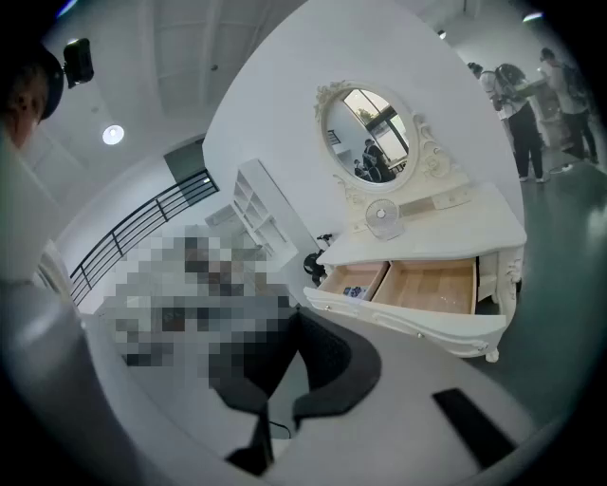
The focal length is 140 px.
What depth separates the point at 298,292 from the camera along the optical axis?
1.454 m

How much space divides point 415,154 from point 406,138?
0.091 m

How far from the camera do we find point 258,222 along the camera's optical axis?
1.933 metres

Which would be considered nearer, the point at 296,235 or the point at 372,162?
the point at 372,162

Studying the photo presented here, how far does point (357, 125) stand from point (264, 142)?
0.979 m

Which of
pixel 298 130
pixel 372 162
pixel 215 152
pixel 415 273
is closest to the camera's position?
pixel 415 273

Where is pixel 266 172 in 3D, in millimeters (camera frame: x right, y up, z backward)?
(-402, 780, -1493)

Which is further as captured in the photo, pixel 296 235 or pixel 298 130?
pixel 296 235

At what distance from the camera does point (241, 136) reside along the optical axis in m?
1.421

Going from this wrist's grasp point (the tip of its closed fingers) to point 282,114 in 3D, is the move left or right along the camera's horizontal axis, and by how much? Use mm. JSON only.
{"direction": "left", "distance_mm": 150}

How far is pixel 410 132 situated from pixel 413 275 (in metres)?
0.638

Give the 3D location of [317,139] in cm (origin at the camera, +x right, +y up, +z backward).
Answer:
(10.0, 66.9, -81.5)

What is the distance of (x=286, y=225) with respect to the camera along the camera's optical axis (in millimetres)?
1539

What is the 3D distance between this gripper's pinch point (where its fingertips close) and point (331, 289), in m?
0.729

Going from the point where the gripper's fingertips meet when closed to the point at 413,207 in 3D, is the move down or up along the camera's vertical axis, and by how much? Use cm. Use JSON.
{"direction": "up", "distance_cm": 22.5}

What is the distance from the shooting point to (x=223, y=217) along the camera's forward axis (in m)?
3.575

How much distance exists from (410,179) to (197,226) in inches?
154.43

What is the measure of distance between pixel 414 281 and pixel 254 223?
2.004 meters

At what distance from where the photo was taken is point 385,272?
57.5 centimetres

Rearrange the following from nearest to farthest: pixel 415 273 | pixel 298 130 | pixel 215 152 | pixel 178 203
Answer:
pixel 415 273 < pixel 298 130 < pixel 215 152 < pixel 178 203

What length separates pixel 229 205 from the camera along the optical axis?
11.127 feet

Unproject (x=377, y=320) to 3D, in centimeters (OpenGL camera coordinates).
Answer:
(25.0, -26.2, -41.1)

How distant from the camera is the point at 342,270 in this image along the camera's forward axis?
2.789 feet

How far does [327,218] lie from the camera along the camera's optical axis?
1275 mm

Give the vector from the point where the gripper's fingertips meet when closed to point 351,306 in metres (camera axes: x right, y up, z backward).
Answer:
(0.192, -0.188, -0.387)

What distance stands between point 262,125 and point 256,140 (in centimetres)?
20.2

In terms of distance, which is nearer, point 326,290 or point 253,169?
point 326,290
